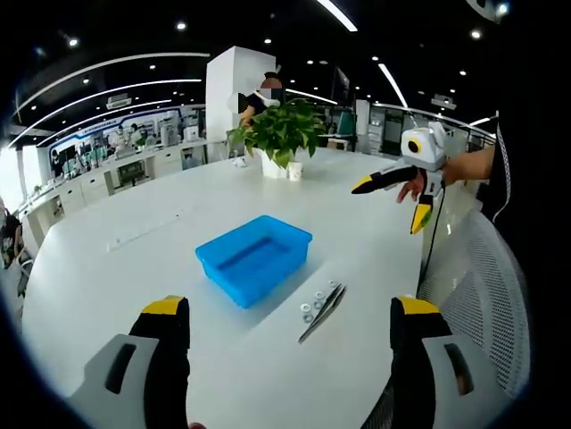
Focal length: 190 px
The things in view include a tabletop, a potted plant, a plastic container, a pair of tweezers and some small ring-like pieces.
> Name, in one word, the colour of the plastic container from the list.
Blue
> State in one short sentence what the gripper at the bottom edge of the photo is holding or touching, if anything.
The gripper's jaws are open and hold nothing.
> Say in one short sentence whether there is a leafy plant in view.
Yes, there is a leafy green plant in view.
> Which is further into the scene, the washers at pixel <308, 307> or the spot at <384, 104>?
The spot at <384, 104>
